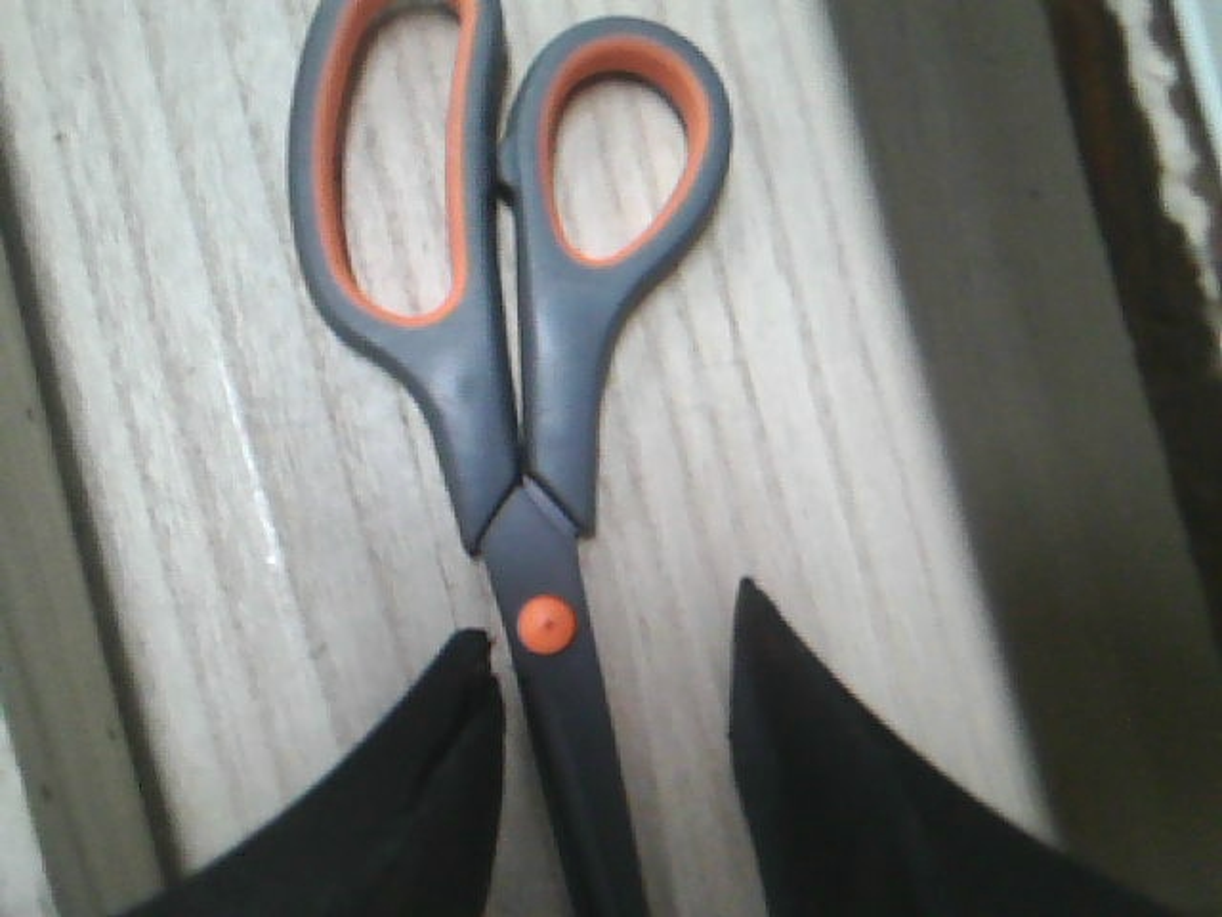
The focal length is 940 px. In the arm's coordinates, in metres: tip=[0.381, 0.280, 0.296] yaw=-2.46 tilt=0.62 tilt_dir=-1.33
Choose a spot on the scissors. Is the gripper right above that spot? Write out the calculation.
Scissors: pixel (520, 478)
Spot straight below the gripper: (546, 676)
Error right in the image: about -0.006 m
Error up in the image: about 0.034 m
Image right, in the arm's axes = (cos(yaw), sin(yaw)) = (cos(-2.46), sin(-2.46)) = (-0.777, -0.630)
Image up, in the arm's axes = (-sin(yaw), cos(yaw)) = (0.630, -0.777)
Move = error right * image right + error up * image up = -0.006 * (-0.777, -0.630) + 0.034 * (0.630, -0.777) = (0.026, -0.023) m
Target = tip + move = (0.381, 0.280) + (0.026, -0.023) = (0.407, 0.257) m
Distance to move = sqrt(0.026^2 + (-0.023)^2) = 0.035 m
Lined up (within 0.02 m)? 0.035 >= 0.02, so no
